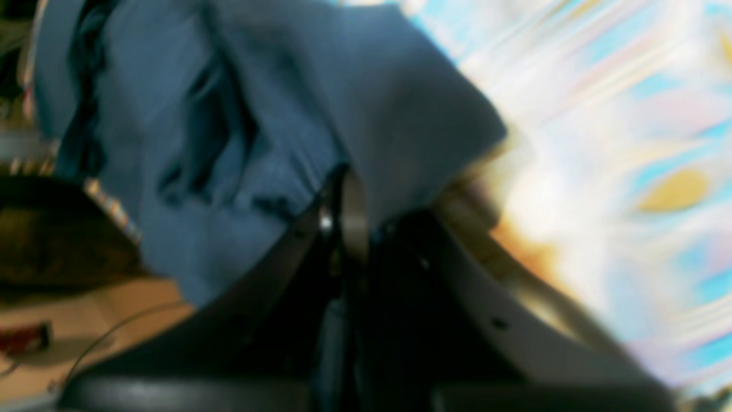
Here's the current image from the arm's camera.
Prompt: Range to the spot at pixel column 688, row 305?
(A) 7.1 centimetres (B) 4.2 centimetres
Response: A

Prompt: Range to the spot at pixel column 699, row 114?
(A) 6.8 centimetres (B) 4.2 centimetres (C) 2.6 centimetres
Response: A

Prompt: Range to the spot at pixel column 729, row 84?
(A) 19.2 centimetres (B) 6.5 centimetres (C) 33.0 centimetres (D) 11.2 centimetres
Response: B

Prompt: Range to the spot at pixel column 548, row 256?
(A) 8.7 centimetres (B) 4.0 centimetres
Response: A

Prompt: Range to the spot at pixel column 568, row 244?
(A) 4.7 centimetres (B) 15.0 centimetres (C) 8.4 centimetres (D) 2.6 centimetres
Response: C

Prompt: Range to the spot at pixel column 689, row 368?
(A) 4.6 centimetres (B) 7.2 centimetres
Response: B

